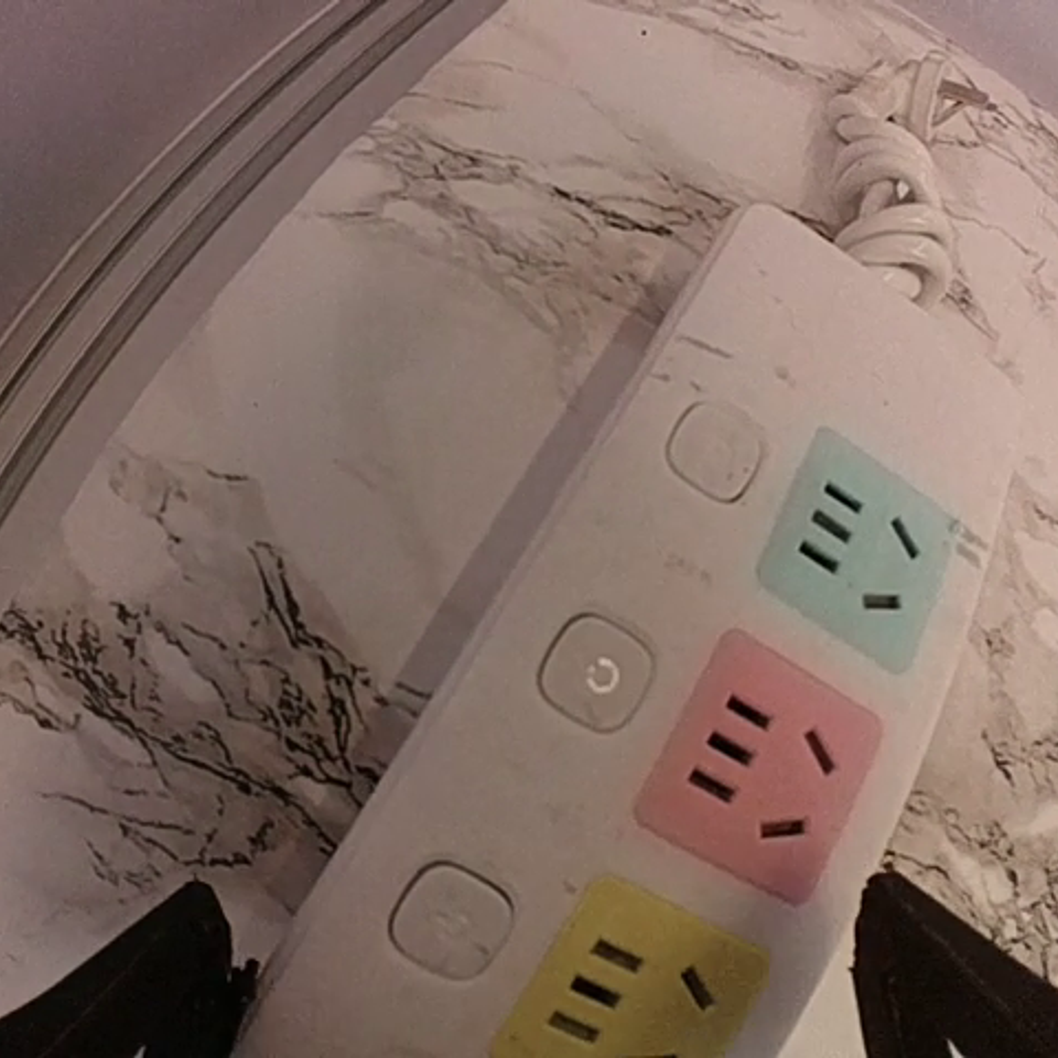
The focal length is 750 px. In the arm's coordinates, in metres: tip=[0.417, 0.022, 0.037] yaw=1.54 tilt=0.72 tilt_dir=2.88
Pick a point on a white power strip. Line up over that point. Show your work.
White power strip: pixel (613, 854)
Spot straight below the gripper: (539, 927)
Offset right in the image ≈ 0.011 m
Offset up in the image ≈ 0.010 m
Image right, in the arm's axes = (cos(yaw), sin(yaw)) = (cos(1.54), sin(1.54)) = (0.031, 1.000)
Image up, in the arm's axes = (-sin(yaw), cos(yaw)) = (-1.000, 0.031)
Move = offset right × image right + offset up × image up = 0.011 × (0.031, 1.000) + 0.010 × (-1.000, 0.031) = (-0.010, 0.011) m
Target = tip + move = (0.417, 0.022) + (-0.010, 0.011) = (0.407, 0.033) m
Distance to move = √((-0.010)² + 0.011²) = 0.015 m
Lined up before the move (within 0.02 m)? 0.015 < 0.02, so yes
